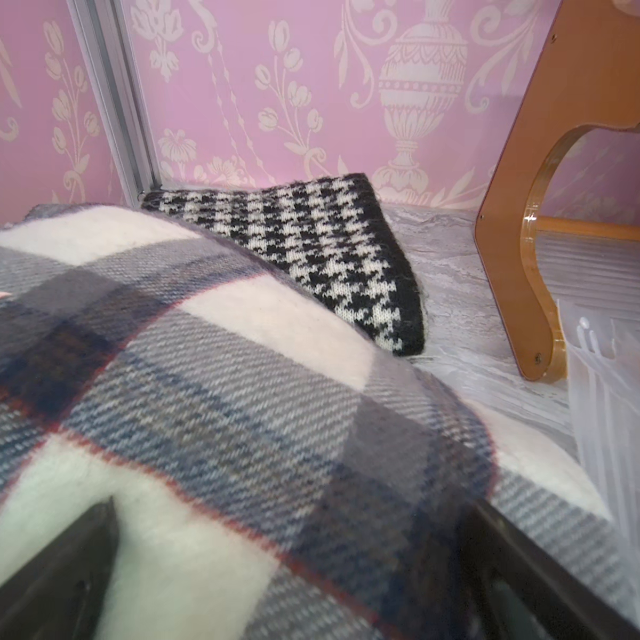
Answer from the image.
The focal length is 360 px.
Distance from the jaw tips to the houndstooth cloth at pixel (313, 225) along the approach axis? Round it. around 23cm
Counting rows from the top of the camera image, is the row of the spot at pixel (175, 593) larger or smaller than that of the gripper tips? larger
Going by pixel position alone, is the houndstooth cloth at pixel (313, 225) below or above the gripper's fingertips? above
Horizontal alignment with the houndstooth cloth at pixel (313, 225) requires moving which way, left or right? right
